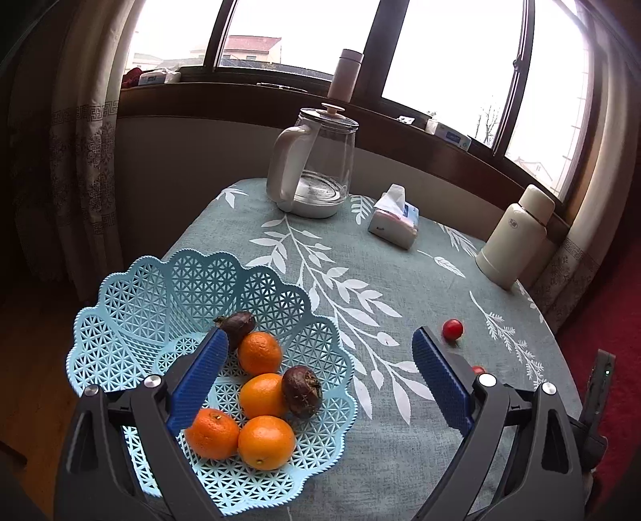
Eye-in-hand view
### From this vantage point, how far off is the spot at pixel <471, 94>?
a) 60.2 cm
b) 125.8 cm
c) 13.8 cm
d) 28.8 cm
a)

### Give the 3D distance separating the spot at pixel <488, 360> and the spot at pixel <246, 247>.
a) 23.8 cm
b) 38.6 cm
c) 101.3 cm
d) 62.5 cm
b)

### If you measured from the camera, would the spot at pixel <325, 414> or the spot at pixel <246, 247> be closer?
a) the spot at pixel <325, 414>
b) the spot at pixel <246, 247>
a)

